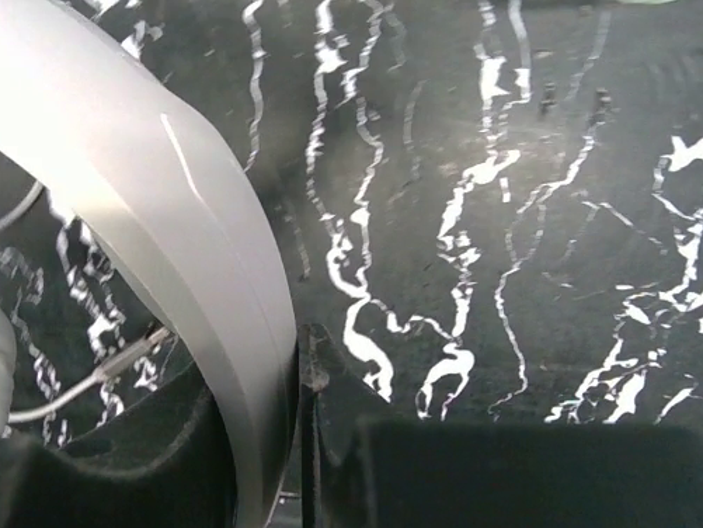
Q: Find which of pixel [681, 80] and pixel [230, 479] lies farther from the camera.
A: pixel [681, 80]
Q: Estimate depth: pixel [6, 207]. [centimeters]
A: approx. 28.1cm
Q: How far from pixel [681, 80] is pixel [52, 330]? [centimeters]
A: approx. 31.4cm
